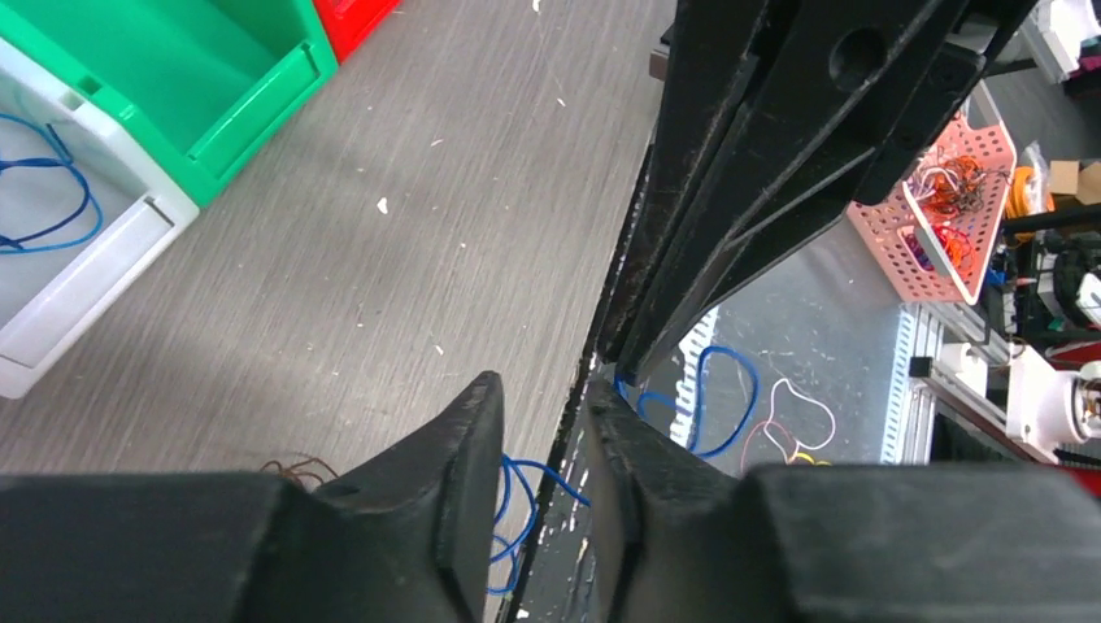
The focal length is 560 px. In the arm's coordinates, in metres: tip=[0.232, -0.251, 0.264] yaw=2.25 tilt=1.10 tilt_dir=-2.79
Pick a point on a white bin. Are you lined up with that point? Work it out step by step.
White bin: pixel (62, 284)
Spot straight below the gripper: (341, 387)
Gap right in the image ≈ -0.134 m
Gap up in the image ≈ 0.047 m
Image right, in the arm's axes = (cos(yaw), sin(yaw)) = (cos(2.25), sin(2.25)) = (-0.628, 0.778)
Image up, in the arm's axes = (-sin(yaw), cos(yaw)) = (-0.778, -0.628)
Move = gap right × image right + gap up × image up = -0.134 × (-0.628, 0.778) + 0.047 × (-0.778, -0.628) = (0.048, -0.134) m
Target = tip + move = (0.232, -0.251) + (0.048, -0.134) = (0.280, -0.385) m
Distance to move = √(0.048² + (-0.134)²) = 0.142 m
Lined up (within 0.02 m)? 0.142 ≥ 0.02, so no
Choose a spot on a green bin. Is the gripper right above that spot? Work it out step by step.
Green bin: pixel (200, 70)
Spot straight below the gripper: (341, 387)
Gap right in the image ≈ -0.091 m
Gap up in the image ≈ 0.185 m
Image right, in the arm's axes = (cos(yaw), sin(yaw)) = (cos(2.25), sin(2.25)) = (-0.628, 0.778)
Image up, in the arm's axes = (-sin(yaw), cos(yaw)) = (-0.778, -0.628)
Move = gap right × image right + gap up × image up = -0.091 × (-0.628, 0.778) + 0.185 × (-0.778, -0.628) = (-0.087, -0.187) m
Target = tip + move = (0.232, -0.251) + (-0.087, -0.187) = (0.145, -0.438) m
Distance to move = √((-0.087)² + (-0.187)²) = 0.206 m
Lined up (within 0.02 m)? 0.206 ≥ 0.02, so no
